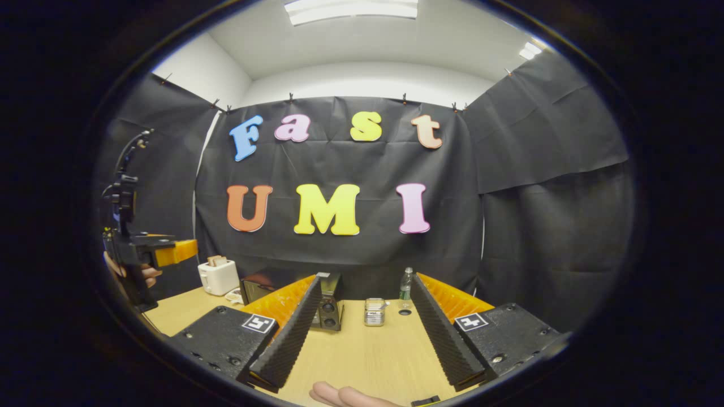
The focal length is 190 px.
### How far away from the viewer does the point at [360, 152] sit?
I'd estimate 100.3 cm.

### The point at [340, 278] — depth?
The camera is 66.6 cm from the point at [340, 278].

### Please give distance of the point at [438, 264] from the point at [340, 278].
About 54.4 cm.

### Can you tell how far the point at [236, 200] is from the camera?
Maybe 87.2 cm.

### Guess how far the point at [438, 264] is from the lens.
87.9 cm from the camera.

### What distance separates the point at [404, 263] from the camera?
That's 88.3 cm.

